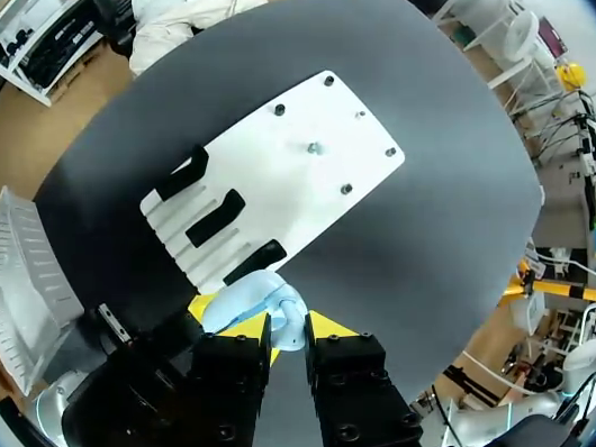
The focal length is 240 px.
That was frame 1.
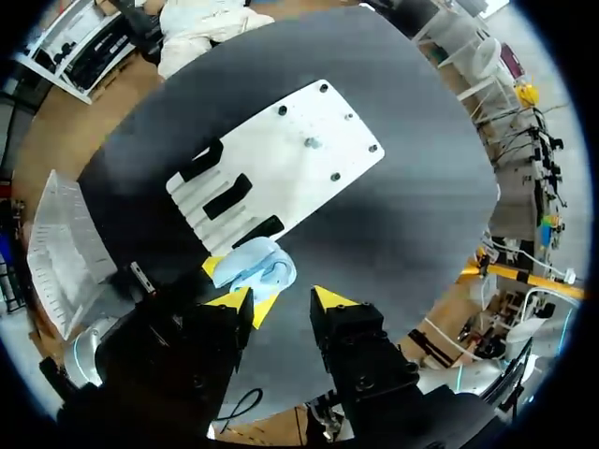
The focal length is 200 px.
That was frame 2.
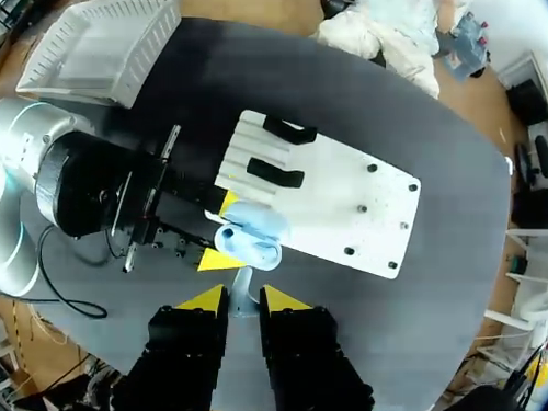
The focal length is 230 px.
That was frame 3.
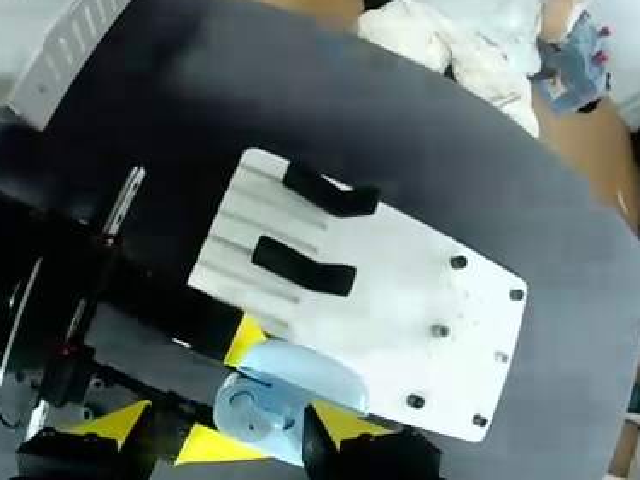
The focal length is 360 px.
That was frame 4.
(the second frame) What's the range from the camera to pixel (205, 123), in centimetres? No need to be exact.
Approx. 25 cm.
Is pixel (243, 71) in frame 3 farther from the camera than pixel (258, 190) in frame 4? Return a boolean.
True
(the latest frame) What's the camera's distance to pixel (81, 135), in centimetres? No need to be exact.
Approx. 25 cm.
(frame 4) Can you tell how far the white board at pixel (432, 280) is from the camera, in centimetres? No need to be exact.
Approx. 29 cm.
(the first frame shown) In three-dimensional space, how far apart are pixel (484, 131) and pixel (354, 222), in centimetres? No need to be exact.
Approx. 34 cm.
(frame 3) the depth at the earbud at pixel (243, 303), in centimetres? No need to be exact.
Approx. 10 cm.
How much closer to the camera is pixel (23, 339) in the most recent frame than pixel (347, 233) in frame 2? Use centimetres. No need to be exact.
18 cm.
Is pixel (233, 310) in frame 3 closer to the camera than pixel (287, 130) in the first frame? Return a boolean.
True
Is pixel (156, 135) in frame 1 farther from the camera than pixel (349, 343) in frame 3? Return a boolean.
False
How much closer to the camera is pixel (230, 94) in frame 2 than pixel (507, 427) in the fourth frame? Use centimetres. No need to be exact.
4 cm.
